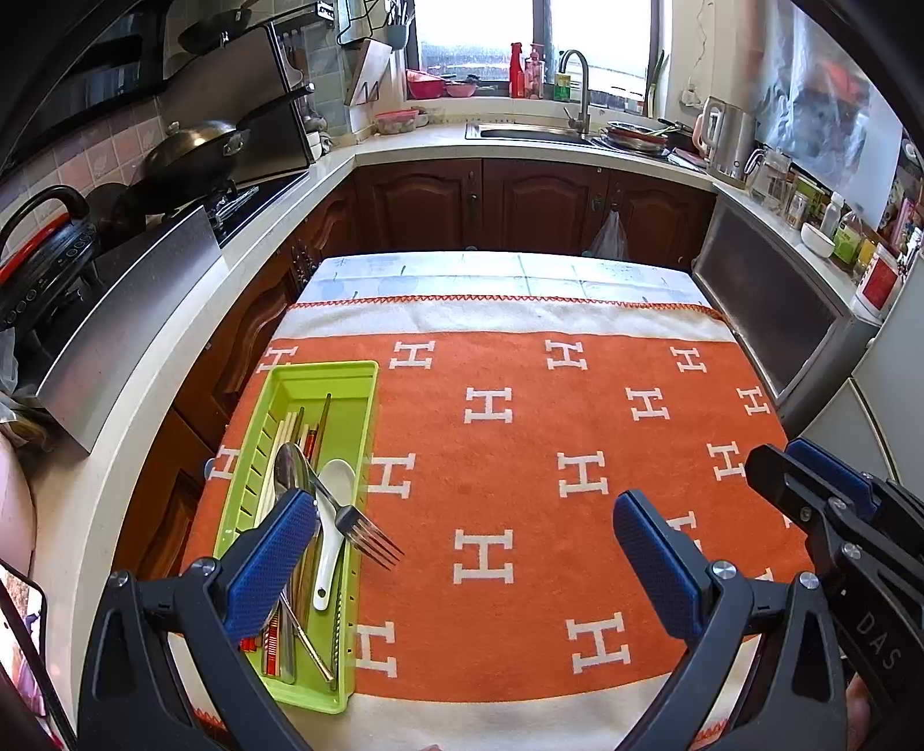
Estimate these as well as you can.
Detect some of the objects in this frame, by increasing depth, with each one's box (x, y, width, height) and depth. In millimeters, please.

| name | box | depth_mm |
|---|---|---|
| chopstick | [287, 407, 17, 195] | 236 |
| chopstick | [289, 423, 27, 192] | 247 |
| metal fork | [277, 442, 127, 127] | 271 |
| metal spoon | [274, 442, 38, 50] | 272 |
| white spoon | [313, 459, 42, 152] | 276 |
| orange tablecloth | [263, 300, 544, 404] | 315 |
| green plastic tray | [215, 361, 163, 352] | 331 |
| black wok | [658, 118, 40, 36] | 901 |
| metal sink | [465, 122, 129, 25] | 956 |

